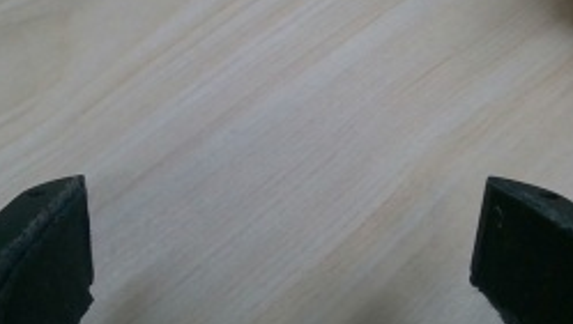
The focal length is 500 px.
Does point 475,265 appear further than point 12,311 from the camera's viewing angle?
Yes

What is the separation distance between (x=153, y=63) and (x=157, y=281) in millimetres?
66

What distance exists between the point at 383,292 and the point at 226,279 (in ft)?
0.12

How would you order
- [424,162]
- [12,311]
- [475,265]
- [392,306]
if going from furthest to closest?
[424,162] > [392,306] > [475,265] > [12,311]

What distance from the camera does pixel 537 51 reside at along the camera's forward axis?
166mm

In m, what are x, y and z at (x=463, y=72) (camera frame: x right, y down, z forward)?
(0.054, -0.027, 0.159)

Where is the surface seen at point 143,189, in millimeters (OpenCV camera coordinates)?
(-37, 7, 127)

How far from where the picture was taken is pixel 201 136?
0.449 ft

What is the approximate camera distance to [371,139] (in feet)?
0.47

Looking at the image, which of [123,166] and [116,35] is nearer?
[123,166]

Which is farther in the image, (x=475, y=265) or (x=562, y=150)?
(x=562, y=150)

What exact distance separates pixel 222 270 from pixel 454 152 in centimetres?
7.3

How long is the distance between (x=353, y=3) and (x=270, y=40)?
0.03m

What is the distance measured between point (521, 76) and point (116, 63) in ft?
0.41

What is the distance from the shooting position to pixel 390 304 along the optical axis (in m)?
0.12

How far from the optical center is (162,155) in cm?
13.3

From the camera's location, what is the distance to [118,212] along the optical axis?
12.3 cm

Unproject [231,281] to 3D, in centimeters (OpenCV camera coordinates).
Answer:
(-1.3, 2.9, 11.9)

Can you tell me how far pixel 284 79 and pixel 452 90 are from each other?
0.05m

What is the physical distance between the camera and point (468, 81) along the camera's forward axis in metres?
0.16

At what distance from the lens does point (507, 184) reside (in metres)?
0.09

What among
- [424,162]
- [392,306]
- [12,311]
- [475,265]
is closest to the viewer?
[12,311]

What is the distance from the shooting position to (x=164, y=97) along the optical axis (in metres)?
0.14
